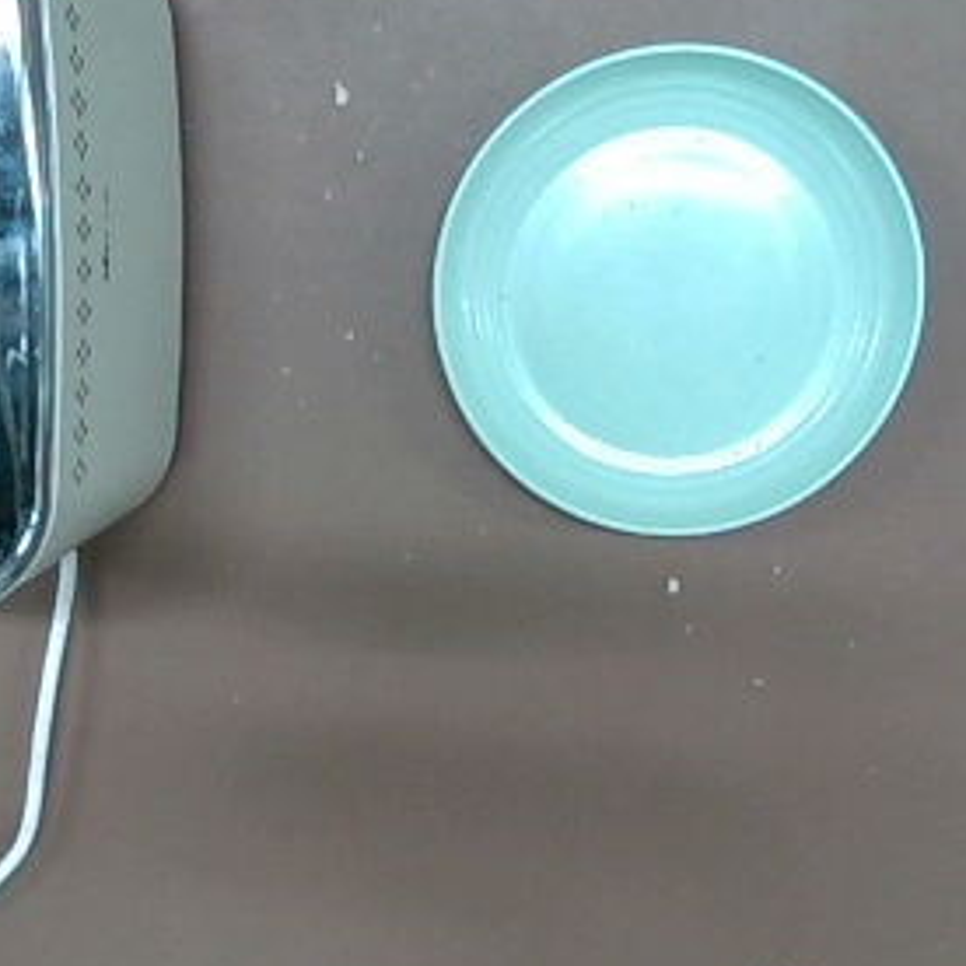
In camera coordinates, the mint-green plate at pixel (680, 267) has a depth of 57 cm.
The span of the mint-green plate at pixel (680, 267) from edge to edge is 20 cm.
